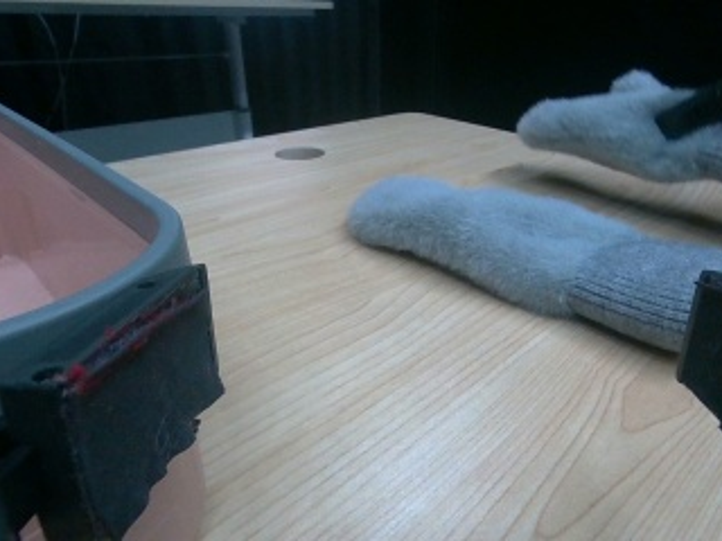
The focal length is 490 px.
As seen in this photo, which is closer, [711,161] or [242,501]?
[242,501]

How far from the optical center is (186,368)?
0.080 metres

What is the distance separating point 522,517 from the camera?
142 mm

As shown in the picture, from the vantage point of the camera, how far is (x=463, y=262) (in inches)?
10.19

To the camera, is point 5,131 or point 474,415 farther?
point 5,131

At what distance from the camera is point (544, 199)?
0.967 feet

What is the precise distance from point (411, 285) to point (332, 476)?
12.8cm

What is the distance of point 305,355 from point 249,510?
7.6cm

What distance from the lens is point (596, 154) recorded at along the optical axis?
350mm

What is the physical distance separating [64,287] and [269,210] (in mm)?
161

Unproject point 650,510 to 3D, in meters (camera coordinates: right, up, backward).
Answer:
(0.089, -0.074, -0.142)

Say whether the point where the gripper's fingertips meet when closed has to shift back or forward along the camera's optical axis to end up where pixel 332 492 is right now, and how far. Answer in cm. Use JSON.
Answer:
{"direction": "forward", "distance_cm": 4.1}

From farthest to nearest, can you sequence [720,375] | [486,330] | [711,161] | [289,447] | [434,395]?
[711,161], [486,330], [434,395], [289,447], [720,375]

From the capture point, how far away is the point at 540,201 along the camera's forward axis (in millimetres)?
292

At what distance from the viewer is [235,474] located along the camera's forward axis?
160 mm

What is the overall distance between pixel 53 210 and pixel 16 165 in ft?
0.182

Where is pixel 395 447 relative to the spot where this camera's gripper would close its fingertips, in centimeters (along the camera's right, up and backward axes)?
(-0.7, -5.4, -5.6)

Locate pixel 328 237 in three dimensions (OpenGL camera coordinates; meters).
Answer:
(-0.021, 0.021, -0.323)

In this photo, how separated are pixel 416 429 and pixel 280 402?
5.3cm

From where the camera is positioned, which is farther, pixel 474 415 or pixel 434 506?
pixel 474 415

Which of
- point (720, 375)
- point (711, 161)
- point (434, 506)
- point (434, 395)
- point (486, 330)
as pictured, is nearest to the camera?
point (720, 375)

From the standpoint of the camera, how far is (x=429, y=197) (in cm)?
28.0

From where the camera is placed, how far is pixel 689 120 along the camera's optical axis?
299 millimetres

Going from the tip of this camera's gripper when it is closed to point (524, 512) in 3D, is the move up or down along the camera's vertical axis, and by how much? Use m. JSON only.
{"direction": "down", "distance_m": 0.066}

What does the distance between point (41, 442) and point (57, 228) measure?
0.180 m

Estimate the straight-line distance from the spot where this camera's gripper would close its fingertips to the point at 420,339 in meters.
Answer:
0.114

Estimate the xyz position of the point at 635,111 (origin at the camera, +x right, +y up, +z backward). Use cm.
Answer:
(19.2, 11.2, -32.7)
